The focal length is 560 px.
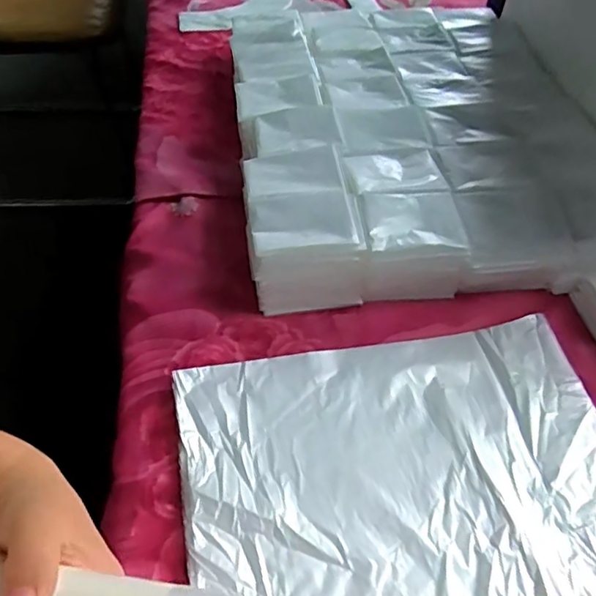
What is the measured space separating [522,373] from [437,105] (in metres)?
0.295

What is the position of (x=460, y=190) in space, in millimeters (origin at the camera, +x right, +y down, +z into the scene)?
(145, -96, 498)

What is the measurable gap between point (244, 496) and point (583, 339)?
0.313 metres

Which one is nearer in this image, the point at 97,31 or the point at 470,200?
the point at 470,200

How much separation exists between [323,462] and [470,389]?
0.431 ft

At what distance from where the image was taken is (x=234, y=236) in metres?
0.525

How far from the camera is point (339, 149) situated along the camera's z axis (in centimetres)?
52.0

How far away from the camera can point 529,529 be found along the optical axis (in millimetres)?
366

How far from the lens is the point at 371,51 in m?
0.646

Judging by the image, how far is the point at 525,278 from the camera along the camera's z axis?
498 millimetres

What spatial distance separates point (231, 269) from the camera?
499mm

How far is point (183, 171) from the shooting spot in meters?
0.607

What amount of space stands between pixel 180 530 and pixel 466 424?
216mm

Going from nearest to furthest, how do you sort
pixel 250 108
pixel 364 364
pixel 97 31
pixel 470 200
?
pixel 364 364 < pixel 470 200 < pixel 250 108 < pixel 97 31

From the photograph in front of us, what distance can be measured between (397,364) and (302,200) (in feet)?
0.523

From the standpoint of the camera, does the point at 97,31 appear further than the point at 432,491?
Yes

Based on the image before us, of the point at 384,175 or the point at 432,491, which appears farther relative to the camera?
the point at 384,175

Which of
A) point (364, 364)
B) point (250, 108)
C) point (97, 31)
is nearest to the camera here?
point (364, 364)

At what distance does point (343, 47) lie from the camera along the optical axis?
2.156 ft

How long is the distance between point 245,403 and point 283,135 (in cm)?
26.6

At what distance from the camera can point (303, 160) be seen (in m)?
0.512

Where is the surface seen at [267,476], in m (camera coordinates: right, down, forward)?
(-0.021, 0.122, 0.384)

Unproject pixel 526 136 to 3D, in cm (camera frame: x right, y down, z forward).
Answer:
(22.4, -15.9, 55.0)
